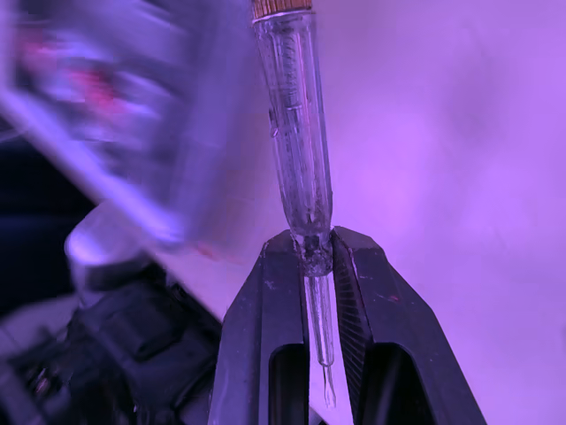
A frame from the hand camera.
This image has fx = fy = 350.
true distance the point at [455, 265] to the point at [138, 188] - 144 mm.
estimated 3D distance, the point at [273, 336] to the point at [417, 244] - 91 mm.
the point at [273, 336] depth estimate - 59 mm.
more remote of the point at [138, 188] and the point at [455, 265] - The point at [138, 188].
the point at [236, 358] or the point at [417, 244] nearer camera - The point at [236, 358].
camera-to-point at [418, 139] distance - 125 mm.
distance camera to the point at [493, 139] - 112 mm.
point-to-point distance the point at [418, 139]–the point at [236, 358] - 102 mm.
